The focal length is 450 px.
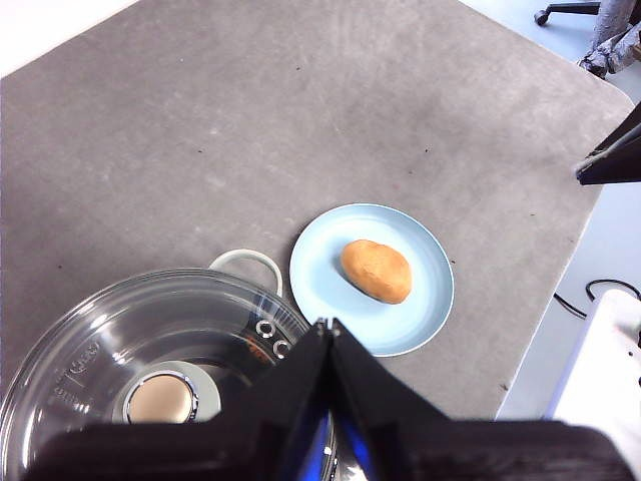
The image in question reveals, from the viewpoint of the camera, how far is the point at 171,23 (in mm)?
748

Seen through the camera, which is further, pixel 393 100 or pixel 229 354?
pixel 393 100

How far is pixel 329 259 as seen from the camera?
57.0cm

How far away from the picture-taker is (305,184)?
24.71 inches

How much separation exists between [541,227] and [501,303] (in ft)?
0.460

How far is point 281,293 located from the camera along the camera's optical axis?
541 millimetres

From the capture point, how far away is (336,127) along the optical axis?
26.94 inches

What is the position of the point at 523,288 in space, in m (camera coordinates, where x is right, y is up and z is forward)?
(0.251, -0.060, 0.586)

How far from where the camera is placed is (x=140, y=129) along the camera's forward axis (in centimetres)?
63.5

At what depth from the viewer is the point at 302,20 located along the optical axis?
0.796 metres

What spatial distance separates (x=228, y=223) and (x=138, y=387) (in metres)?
0.305

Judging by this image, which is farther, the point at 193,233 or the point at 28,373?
the point at 193,233

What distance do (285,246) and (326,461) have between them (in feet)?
0.919

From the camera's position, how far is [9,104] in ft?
2.050

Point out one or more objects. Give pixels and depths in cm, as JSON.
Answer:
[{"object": "white box", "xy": [611, 380], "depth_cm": 60.0}, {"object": "plate", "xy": [322, 271], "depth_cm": 56.1}, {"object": "potato", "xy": [376, 271], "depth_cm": 51.1}, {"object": "lid", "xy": [90, 352], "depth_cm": 37.0}]

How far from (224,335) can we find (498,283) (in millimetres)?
358

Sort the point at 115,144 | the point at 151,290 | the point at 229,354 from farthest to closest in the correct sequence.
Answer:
the point at 115,144 > the point at 229,354 > the point at 151,290

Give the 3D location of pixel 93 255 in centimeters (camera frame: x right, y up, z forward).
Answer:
(-27.6, -1.6, 53.8)
